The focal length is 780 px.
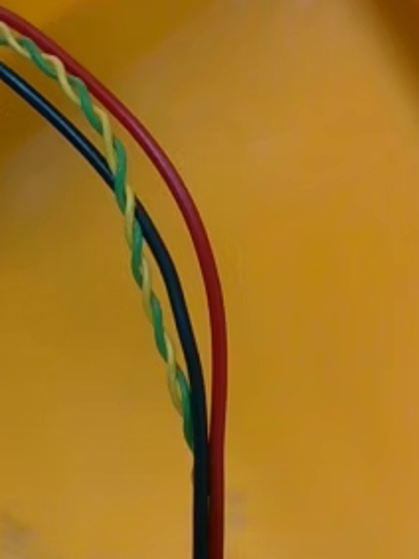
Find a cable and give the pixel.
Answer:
(202,429)

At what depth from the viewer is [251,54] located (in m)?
0.189

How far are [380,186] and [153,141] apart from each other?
55 millimetres

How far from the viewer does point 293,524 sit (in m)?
0.194

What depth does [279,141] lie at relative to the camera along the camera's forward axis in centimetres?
18.9

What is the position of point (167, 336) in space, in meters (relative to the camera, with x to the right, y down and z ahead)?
(-0.011, 0.014, 0.193)

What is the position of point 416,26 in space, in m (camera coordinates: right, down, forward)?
(0.046, -0.056, 0.183)

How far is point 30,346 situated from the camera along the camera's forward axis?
20.3 centimetres

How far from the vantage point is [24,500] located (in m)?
0.206

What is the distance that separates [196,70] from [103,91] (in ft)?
0.075

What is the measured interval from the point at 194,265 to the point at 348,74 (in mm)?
57

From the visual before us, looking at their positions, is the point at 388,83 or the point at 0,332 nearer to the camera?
the point at 388,83

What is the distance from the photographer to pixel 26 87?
0.195 metres

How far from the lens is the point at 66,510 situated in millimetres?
204

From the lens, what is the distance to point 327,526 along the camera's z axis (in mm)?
192

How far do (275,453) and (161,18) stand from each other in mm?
109
